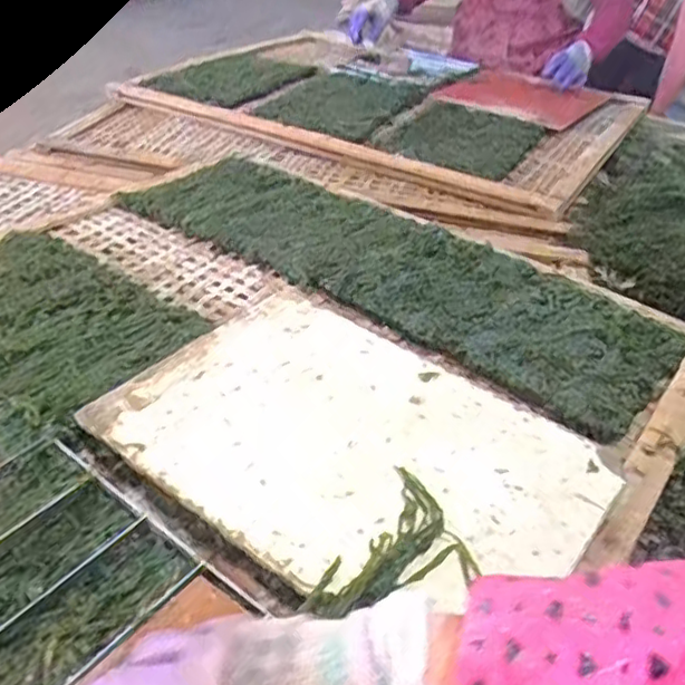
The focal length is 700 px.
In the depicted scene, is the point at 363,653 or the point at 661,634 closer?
the point at 661,634

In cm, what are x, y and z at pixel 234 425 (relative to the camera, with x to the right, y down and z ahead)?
(-9.0, 6.9, 58.0)

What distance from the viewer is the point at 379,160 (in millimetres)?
1188

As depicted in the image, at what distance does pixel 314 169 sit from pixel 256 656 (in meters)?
1.041

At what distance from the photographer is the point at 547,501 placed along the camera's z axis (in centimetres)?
53.9

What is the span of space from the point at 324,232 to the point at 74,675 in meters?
0.586

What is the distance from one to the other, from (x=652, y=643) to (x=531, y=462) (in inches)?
12.11

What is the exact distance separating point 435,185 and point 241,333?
599 millimetres

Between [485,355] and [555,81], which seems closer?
[485,355]

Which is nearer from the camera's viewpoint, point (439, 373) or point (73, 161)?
point (439, 373)

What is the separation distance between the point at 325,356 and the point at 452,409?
0.130 metres

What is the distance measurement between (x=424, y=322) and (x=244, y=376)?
0.201 m

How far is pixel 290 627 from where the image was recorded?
1.080 ft

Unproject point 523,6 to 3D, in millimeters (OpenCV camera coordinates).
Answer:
(415, -769, 1591)

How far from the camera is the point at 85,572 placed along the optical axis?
1.534 feet

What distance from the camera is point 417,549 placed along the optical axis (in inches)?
19.24

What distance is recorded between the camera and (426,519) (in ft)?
1.677

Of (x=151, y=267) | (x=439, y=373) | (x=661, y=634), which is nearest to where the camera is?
(x=661, y=634)

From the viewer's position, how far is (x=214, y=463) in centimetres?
54.4

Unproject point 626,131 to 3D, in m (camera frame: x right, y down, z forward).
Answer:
(0.569, -0.424, 1.395)

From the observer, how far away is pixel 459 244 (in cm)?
89.5

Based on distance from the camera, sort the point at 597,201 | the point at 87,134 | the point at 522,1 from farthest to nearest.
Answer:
the point at 522,1 > the point at 87,134 > the point at 597,201

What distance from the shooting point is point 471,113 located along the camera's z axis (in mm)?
1371
